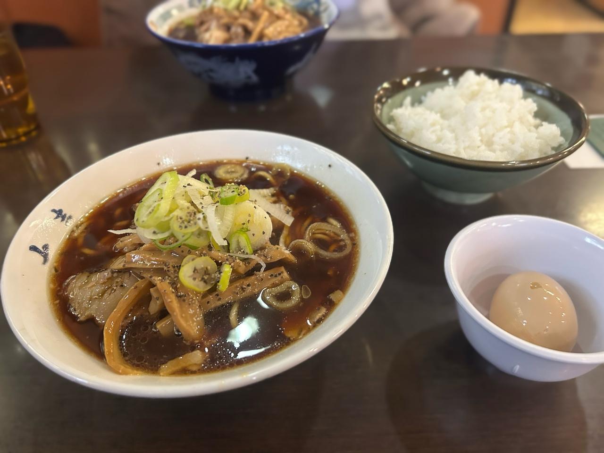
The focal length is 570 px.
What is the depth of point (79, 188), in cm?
36.5
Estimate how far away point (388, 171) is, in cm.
46.8
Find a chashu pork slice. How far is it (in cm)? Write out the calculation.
Location: (98, 293)
Edges: (69, 306), (133, 275)
Size in the image = √((133 - 69)² + (306 - 275)²) = 71 px
Physical size ≈ 4.0 cm
Distance from the camera = focal length · physical size / size in the image = 570 · 4.0 / 71 = 32.1 cm
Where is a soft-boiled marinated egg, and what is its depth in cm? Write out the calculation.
Location: (535, 310)
Edges: (498, 287), (576, 336)
Size in the image = √((576 - 498)² + (336 - 287)²) = 92 px
Physical size ≈ 5.0 cm
Distance from the camera = focal length · physical size / size in the image = 570 · 5.0 / 92 = 31.0 cm
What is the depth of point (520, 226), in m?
0.340
